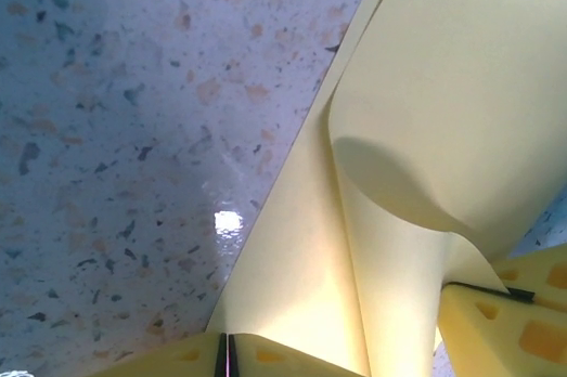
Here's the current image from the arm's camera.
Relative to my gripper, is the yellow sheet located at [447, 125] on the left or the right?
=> right
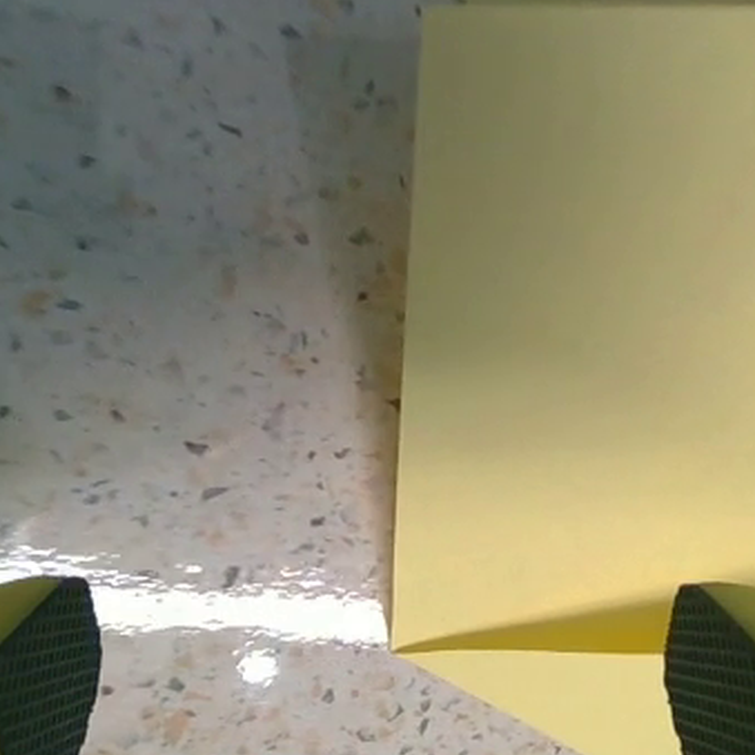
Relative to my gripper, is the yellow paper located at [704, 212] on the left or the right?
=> right
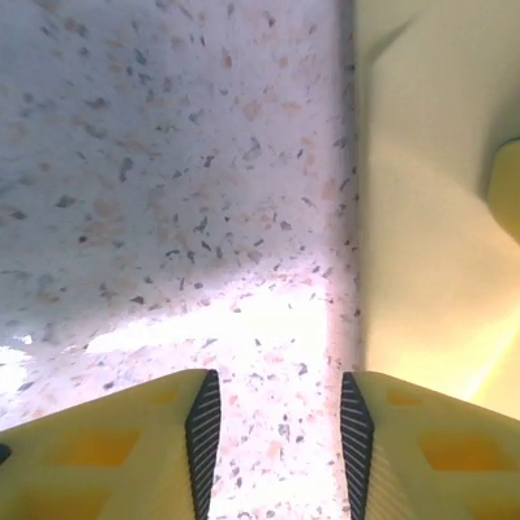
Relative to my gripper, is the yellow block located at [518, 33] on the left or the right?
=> right
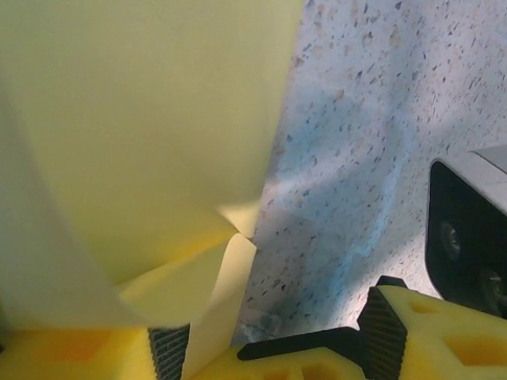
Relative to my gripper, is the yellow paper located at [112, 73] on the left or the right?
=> left
